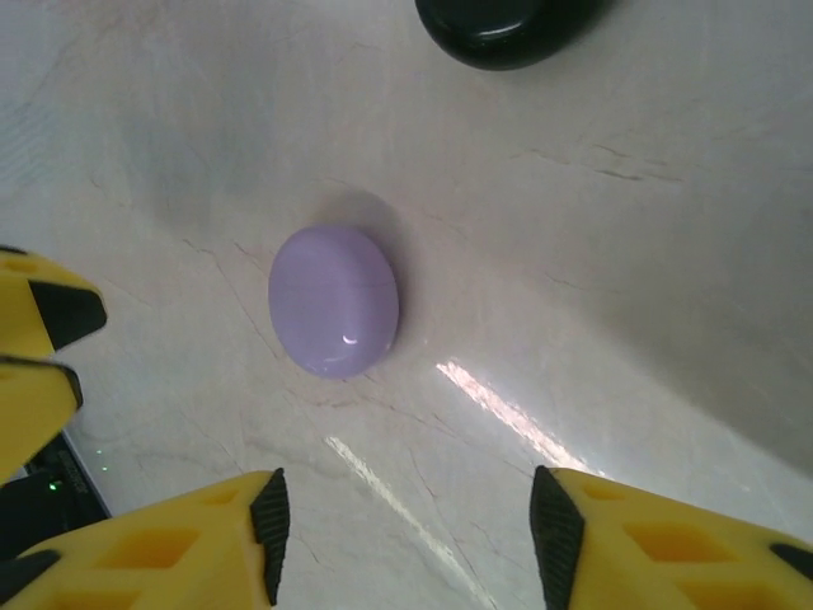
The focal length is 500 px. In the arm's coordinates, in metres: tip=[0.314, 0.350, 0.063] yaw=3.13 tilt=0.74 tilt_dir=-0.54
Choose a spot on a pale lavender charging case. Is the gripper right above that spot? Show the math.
Pale lavender charging case: at (332, 282)
Going straight down, the gripper lands at: (527, 419)
Error right in the image ≈ -0.051 m
Error up in the image ≈ 0.036 m
Image right, in the arm's axes = (cos(yaw), sin(yaw)) = (cos(3.13), sin(3.13)) = (-1.000, 0.012)
Image up, in the arm's axes = (-sin(yaw), cos(yaw)) = (-0.012, -1.000)
Move = error right × image right + error up × image up = -0.051 × (-1.000, 0.012) + 0.036 × (-0.012, -1.000) = (0.051, -0.037) m
Goal = tip + move = (0.314, 0.350) + (0.051, -0.037) = (0.365, 0.313) m
Distance to move = √(0.051² + (-0.037)²) = 0.063 m
Lined up (within 0.02 m)? 0.063 ≥ 0.02, so no
